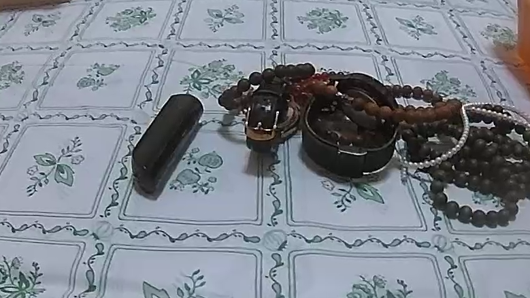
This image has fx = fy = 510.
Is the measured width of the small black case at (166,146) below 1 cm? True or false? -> False.
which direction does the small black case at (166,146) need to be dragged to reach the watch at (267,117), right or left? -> right
